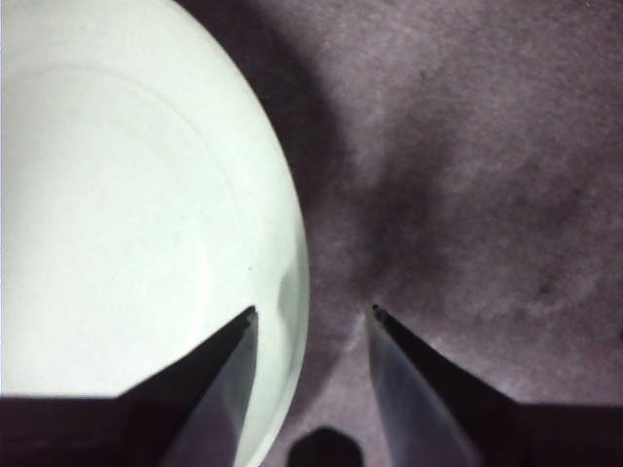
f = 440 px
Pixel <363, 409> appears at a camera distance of 0.150 meters.
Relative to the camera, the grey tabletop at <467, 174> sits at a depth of 0.133 meters.
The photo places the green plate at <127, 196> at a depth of 0.161 meters.
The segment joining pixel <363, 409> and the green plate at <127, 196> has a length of 0.113 meters.
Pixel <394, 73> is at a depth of 0.135 meters.
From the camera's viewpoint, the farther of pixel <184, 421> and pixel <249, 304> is pixel <249, 304>.
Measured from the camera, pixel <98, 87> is 0.158 meters away.
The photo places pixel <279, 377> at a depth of 0.133 meters.
